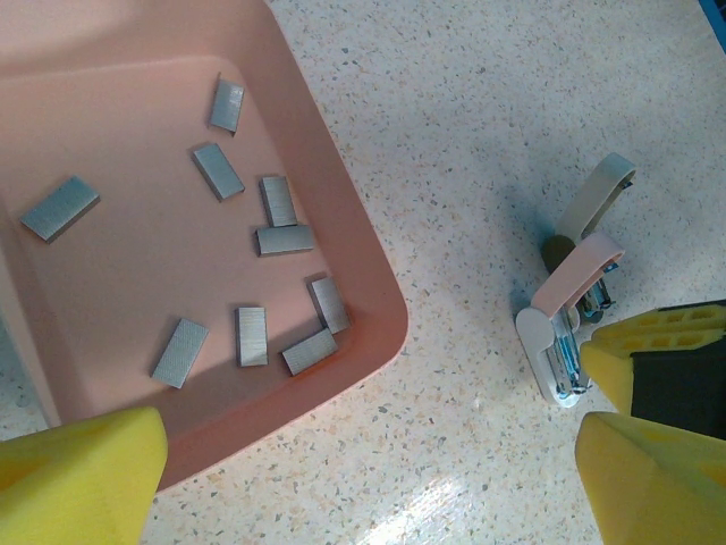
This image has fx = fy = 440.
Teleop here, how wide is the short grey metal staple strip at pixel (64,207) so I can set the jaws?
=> 1.4 cm
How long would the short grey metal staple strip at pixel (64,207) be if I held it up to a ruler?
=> 2.6 cm
